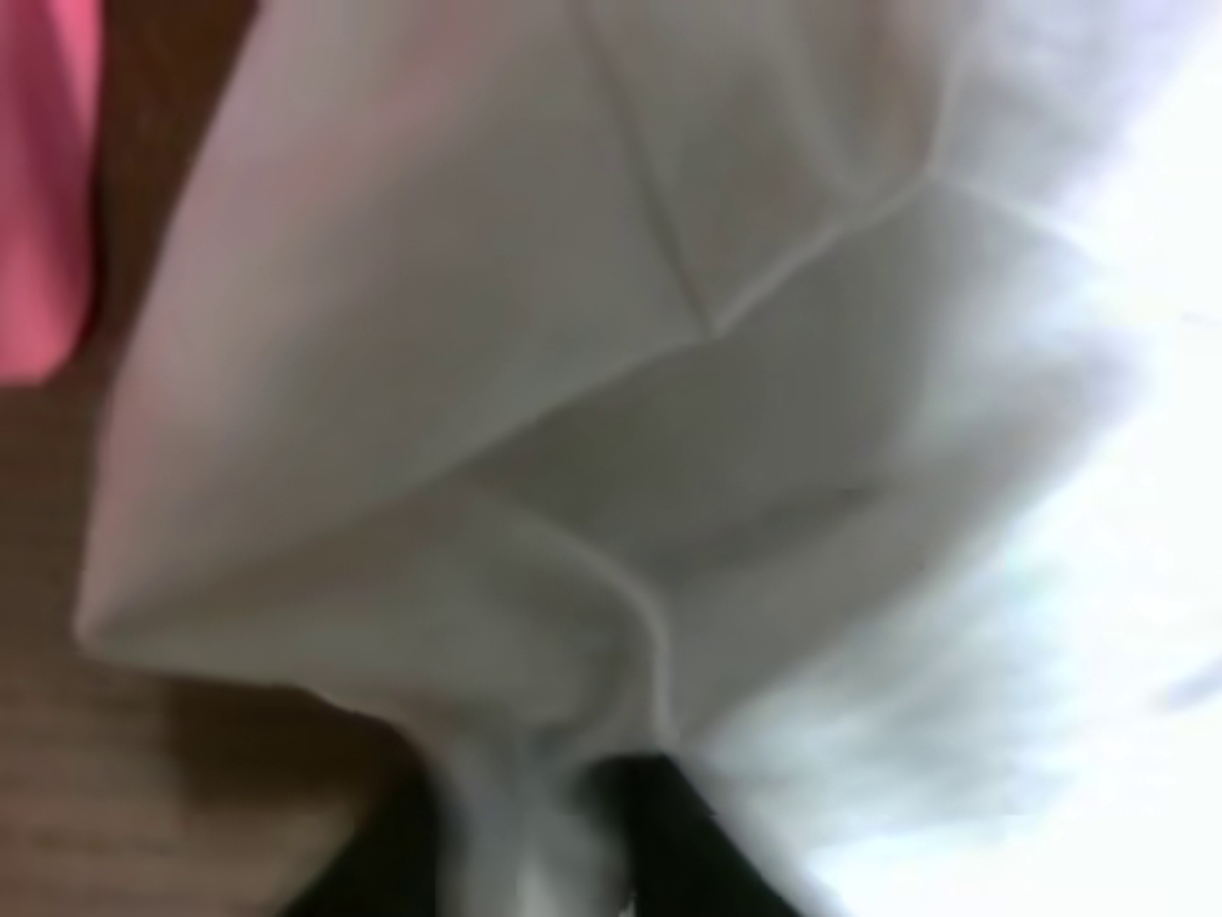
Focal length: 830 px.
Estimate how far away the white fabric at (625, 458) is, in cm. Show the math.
Real size ~ 10.1 cm
Endpoints: (103, 458), (1098, 458)
Apparent size = 1098 - 103 = 995 px
Depth = focal length * real size / apparent size = 830 * 10.1 / 995 = 8.4 cm
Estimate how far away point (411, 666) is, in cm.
8.6
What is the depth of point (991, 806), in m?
0.095
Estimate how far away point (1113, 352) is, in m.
0.082
